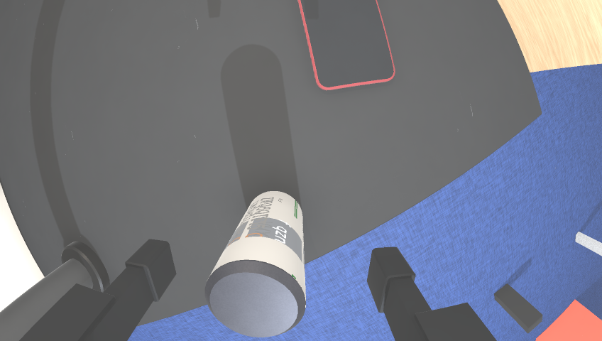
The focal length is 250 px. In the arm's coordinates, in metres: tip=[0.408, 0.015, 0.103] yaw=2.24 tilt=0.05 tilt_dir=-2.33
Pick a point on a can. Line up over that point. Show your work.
Can: at (262, 270)
Going straight down, the gripper lands at: (286, 177)
Offset right in the picture ~ -0.005 m
Offset up in the picture ~ -0.015 m
Picture right, in the arm's axes = (cos(yaw), sin(yaw)) = (cos(2.24), sin(2.24)) = (-0.620, 0.784)
Picture up, in the arm's axes = (-sin(yaw), cos(yaw)) = (-0.784, -0.620)
Move = offset right * picture right + offset up * picture up = -0.005 * (-0.620, 0.784) + (-0.015) * (-0.784, -0.620) = (0.015, 0.005) m
Goal = tip + move = (0.408, 0.015) + (0.015, 0.005) = (0.423, 0.020) m
Length of the move = sqrt(0.015**2 + 0.005**2) = 0.016 m
Lined up to begin with (within 0.02 m)? 0.016 < 0.02, so yes
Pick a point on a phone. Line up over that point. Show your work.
Phone: at (346, 42)
Going straight down, the gripper lands at: (286, 177)
Offset right in the picture ~ 0.052 m
Offset up in the picture ~ 0.126 m
Picture right, in the arm's axes = (cos(yaw), sin(yaw)) = (cos(2.24), sin(2.24)) = (-0.620, 0.784)
Picture up, in the arm's axes = (-sin(yaw), cos(yaw)) = (-0.784, -0.620)
Move = offset right * picture right + offset up * picture up = 0.052 * (-0.620, 0.784) + 0.126 * (-0.784, -0.620) = (-0.131, -0.037) m
Goal = tip + move = (0.408, 0.015) + (-0.131, -0.037) = (0.277, -0.022) m
Length of the move = sqrt((-0.131)**2 + (-0.037)**2) = 0.136 m
Lined up to begin with (within 0.02 m)? 0.136 >= 0.02, so no
